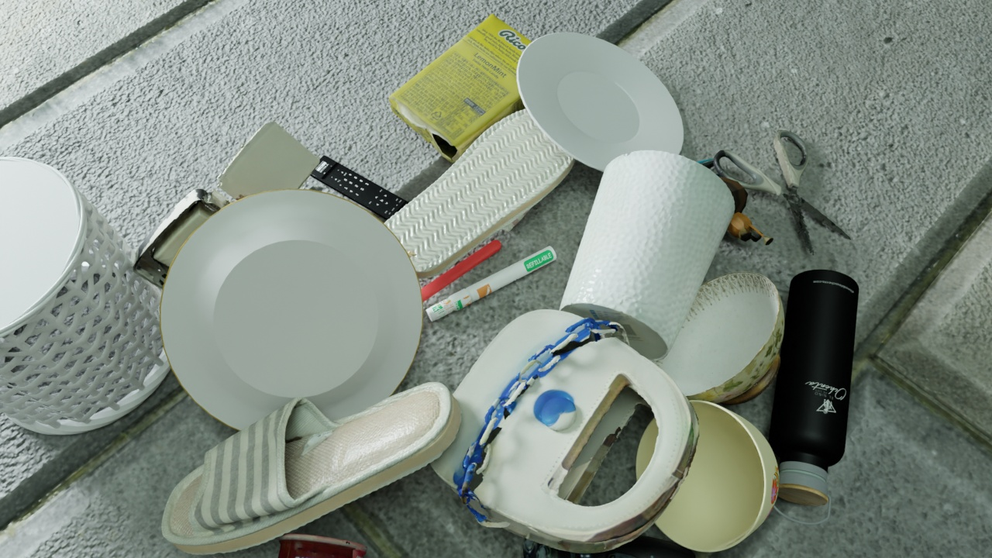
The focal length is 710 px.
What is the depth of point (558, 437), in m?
0.531
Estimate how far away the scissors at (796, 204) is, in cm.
77.0
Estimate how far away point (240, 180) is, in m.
0.638
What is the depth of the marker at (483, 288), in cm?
72.7
